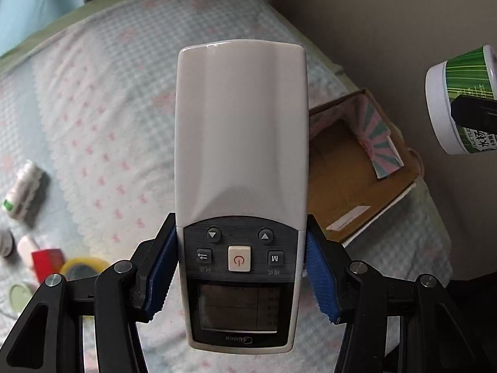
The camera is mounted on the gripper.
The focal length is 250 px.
**Question:** Which is the more distant of the cardboard box seen at (x=360, y=179) and the air-conditioner remote seen at (x=240, y=167)?
**Answer:** the cardboard box

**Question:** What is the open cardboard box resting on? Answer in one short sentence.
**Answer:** The open cardboard box is resting on the patterned cloth.

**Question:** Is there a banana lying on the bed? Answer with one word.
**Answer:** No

**Question:** Tell me if the air-conditioner remote seen at (x=240, y=167) would slide into a 4 inches opening without touching the sides. Write 1 for yes and 0 for no.
**Answer:** 1

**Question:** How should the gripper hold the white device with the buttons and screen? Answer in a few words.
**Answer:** Gently by its sides, avoiding the buttons.

